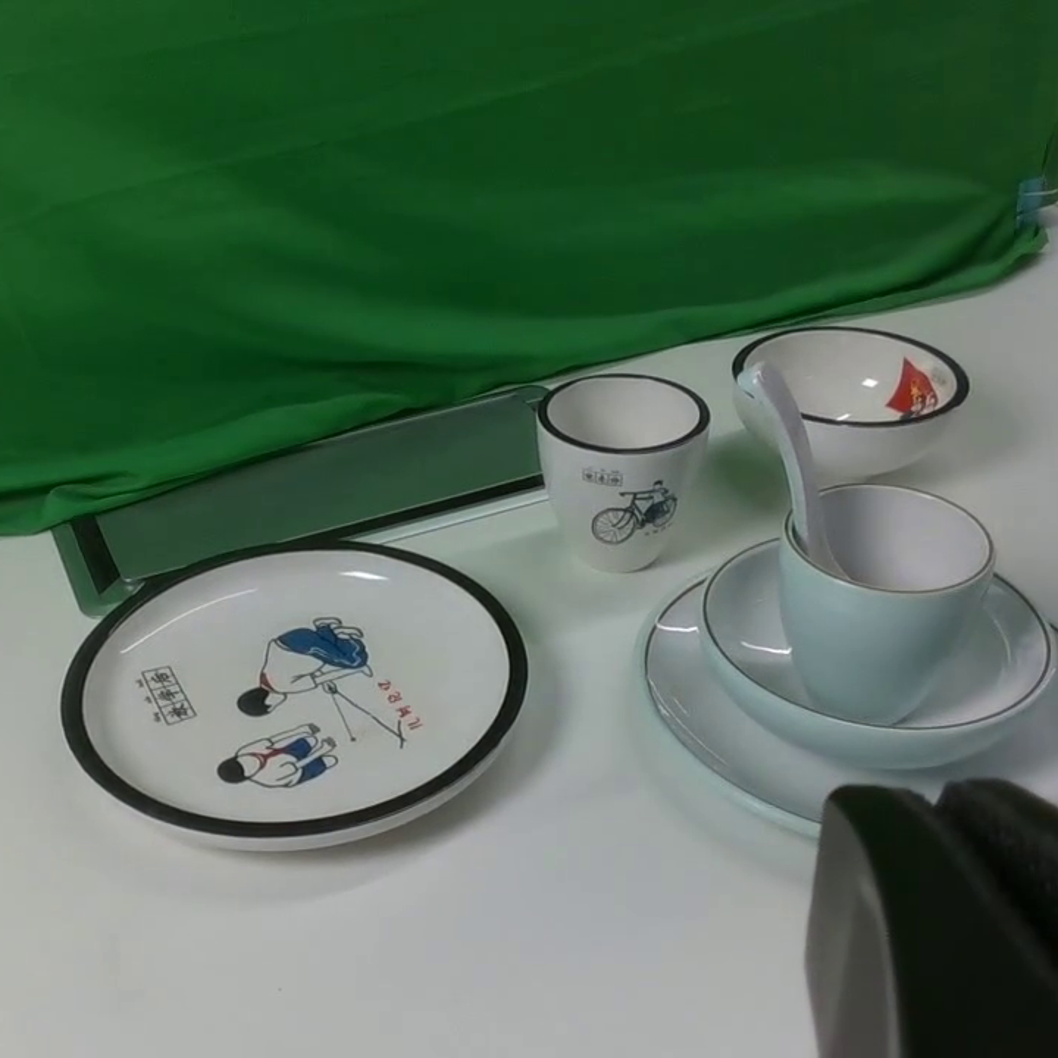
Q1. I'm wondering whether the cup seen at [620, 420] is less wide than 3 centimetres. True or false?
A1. false

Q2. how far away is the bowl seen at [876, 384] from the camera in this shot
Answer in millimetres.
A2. 700 millimetres

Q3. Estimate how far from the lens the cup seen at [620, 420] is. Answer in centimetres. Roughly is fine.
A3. 62 centimetres

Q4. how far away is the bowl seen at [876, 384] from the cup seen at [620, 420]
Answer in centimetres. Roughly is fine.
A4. 17 centimetres

